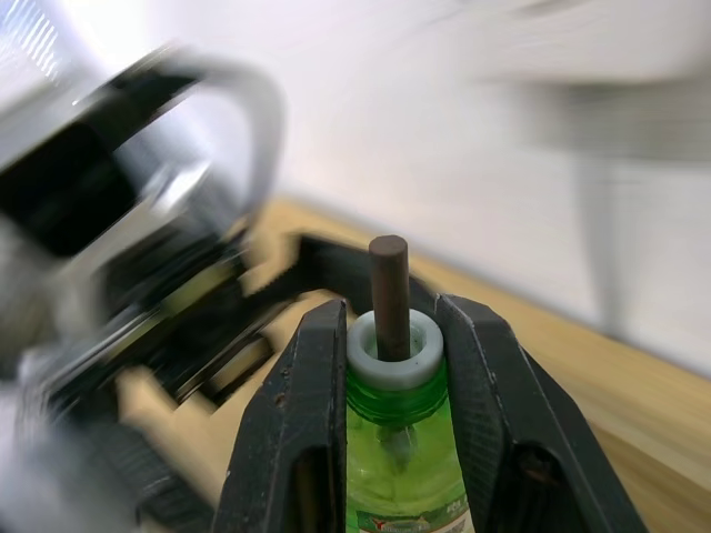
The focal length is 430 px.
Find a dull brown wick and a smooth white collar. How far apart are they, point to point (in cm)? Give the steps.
Dull brown wick: at (389, 291), depth ≈ 8.0 cm
Smooth white collar: at (396, 374), depth ≈ 8.3 cm
Offset in the image plane ≈ 1.6 cm
Depth offset = 8.3 − 8.0 = 0.3 cm
Distance = √(offset in the image plane² + depth offset²) = √(1.6² + 0.3²) = 1.6 cm
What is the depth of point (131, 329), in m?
0.12
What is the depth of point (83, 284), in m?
0.11
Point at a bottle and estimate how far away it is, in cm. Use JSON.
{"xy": [406, 472], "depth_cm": 9.2}
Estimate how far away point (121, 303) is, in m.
0.12
